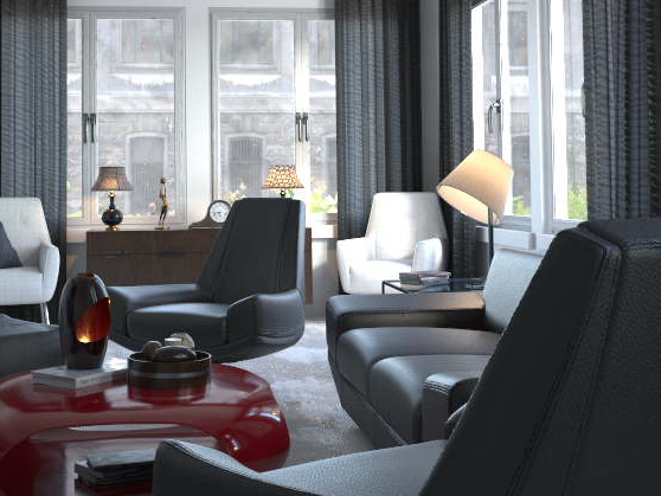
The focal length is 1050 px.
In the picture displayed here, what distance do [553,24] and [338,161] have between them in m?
2.06

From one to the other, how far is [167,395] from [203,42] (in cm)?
443

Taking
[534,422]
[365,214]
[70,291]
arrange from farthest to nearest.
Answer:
[365,214], [70,291], [534,422]

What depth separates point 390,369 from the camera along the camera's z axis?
304cm

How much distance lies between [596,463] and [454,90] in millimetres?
5340

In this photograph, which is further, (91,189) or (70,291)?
(91,189)

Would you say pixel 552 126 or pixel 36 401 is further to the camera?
pixel 552 126

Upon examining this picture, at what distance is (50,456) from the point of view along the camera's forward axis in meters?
3.39

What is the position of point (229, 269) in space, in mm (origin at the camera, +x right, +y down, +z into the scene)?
(-465, 96, 4832)

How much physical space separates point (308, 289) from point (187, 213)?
1.01 m

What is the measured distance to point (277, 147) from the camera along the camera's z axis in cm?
708

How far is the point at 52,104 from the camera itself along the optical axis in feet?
22.0

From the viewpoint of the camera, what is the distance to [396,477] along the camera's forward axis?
1.84 meters

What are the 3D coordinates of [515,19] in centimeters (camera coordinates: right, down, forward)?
(106, -131, 594)

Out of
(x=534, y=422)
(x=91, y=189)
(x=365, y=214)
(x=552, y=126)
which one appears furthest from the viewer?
(x=365, y=214)

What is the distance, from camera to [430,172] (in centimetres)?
723

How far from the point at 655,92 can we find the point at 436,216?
2858mm

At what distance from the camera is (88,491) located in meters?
3.02

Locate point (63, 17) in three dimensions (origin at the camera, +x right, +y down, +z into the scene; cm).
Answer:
(-174, -150, 666)

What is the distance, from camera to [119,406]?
2.82 m

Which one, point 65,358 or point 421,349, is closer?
point 65,358

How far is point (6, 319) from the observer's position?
159 inches

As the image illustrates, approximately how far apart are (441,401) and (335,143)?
4.81 m
